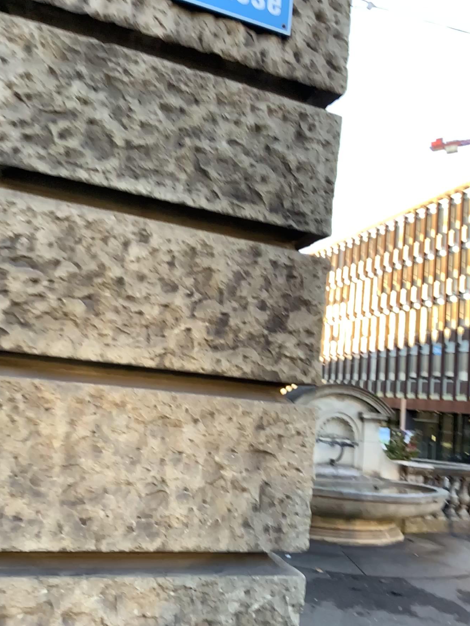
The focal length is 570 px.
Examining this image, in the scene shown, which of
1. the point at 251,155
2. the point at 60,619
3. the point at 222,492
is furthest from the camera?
the point at 251,155

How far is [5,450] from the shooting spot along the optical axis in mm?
1491

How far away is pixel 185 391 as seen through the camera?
1.69m

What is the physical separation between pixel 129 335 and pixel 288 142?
0.85 m

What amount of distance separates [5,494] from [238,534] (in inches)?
26.3

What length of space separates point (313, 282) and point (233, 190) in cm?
40

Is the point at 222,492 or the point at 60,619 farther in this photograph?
the point at 222,492

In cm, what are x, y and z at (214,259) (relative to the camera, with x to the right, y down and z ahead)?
(-6, -17, 176)

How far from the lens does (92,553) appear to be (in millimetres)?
1561

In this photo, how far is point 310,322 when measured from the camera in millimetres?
1858

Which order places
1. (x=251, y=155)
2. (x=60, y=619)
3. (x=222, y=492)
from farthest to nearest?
(x=251, y=155) → (x=222, y=492) → (x=60, y=619)

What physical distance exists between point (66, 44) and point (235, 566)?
1637 mm

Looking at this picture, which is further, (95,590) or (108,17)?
(108,17)

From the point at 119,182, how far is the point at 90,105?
24cm

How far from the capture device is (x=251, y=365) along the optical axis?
69.0 inches

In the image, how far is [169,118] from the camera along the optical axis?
1.76 m

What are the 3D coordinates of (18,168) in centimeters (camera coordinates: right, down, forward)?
(-62, -41, 162)

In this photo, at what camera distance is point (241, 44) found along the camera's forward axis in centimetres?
186

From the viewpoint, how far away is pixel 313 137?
196cm

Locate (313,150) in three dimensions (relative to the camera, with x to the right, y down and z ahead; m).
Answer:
(0.27, -0.56, 1.95)

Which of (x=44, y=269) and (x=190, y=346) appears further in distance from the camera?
(x=190, y=346)

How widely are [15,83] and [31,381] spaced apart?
840 mm

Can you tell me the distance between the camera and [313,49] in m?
1.97
